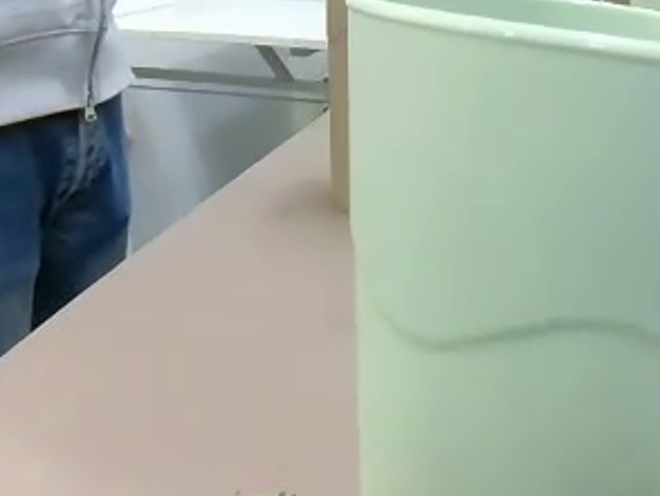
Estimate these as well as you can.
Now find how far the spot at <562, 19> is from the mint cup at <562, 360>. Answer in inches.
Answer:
3.8 in.
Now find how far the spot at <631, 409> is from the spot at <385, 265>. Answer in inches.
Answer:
1.9 in.
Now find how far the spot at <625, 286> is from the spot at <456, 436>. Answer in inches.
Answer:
1.6 in.
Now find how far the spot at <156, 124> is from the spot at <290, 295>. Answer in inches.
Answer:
80.0 in.
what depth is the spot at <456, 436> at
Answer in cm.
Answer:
13.7 cm.
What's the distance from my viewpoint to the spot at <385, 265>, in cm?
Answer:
13.6 cm.
